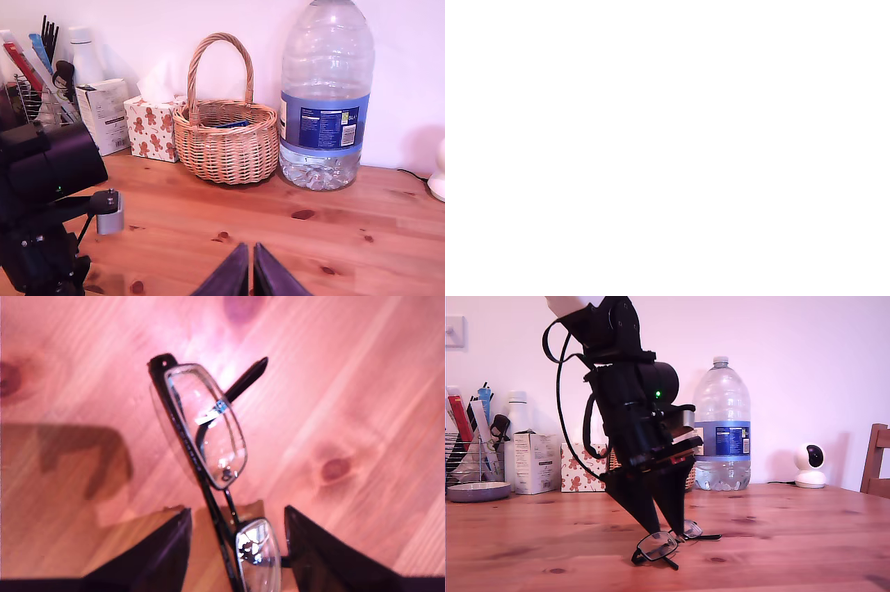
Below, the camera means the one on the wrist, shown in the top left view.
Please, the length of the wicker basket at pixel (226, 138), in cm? 27.4 cm
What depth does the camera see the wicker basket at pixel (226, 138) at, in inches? 25.3 in
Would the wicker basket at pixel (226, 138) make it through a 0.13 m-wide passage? no
